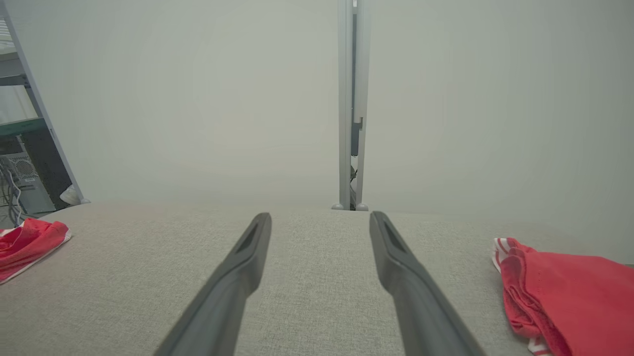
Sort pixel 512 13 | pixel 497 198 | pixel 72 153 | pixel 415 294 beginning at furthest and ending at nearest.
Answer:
1. pixel 72 153
2. pixel 497 198
3. pixel 512 13
4. pixel 415 294

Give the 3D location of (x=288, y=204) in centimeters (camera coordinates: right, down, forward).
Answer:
(-9.1, 2.1, 77.8)

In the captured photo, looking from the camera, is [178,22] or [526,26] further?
[178,22]

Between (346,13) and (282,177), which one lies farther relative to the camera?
(282,177)

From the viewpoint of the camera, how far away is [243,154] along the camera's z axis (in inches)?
28.82

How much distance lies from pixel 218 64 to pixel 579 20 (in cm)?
83.5

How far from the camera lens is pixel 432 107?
0.609 m

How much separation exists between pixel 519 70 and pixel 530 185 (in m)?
0.294

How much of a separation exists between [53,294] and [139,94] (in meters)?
0.629

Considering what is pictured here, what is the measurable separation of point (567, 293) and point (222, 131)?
763mm

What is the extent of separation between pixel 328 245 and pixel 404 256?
26.5 cm

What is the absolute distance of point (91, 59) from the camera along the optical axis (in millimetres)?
668

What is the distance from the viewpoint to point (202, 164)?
76.4 centimetres

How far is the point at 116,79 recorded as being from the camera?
686 millimetres

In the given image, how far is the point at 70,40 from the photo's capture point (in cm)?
65.3

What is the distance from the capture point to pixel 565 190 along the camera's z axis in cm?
62.3

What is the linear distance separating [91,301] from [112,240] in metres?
0.141

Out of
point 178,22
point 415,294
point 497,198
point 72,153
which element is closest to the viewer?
point 415,294

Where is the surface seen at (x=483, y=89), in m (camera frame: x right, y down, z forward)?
(0.395, -0.260, 0.571)

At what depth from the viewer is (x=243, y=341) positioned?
0.211m

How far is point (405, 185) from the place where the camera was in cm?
70.4

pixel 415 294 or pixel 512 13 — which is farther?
pixel 512 13

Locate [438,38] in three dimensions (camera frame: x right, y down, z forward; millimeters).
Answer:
(277, -366, 548)
